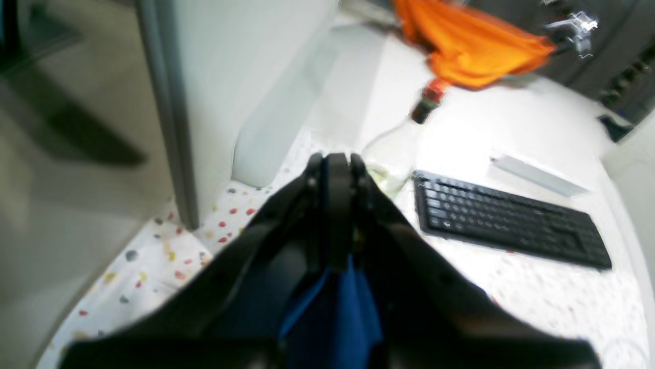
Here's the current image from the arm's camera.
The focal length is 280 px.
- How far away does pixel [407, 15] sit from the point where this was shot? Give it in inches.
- approx. 36.5in
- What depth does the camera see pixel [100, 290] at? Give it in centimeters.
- approx. 30.4cm
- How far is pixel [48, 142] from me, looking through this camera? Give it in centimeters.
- approx. 39.9cm
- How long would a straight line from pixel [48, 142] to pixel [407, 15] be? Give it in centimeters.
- approx. 99.2cm
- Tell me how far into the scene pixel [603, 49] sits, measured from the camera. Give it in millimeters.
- approx. 1036mm
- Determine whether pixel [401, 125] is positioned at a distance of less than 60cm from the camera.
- yep
